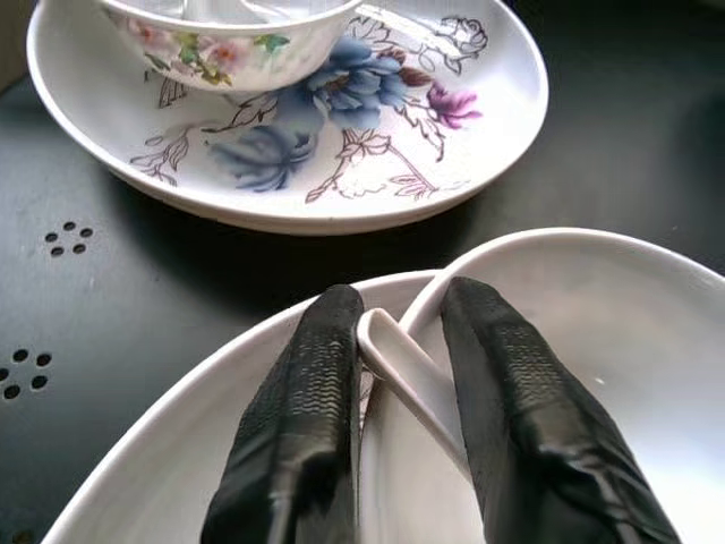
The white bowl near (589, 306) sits 145 mm from the camera.
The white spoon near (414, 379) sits 88 mm from the camera.
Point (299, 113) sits 215 mm from the camera.
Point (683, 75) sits 298 mm from the camera.
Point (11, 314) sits 150 mm from the camera.
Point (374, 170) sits 201 mm from the camera.
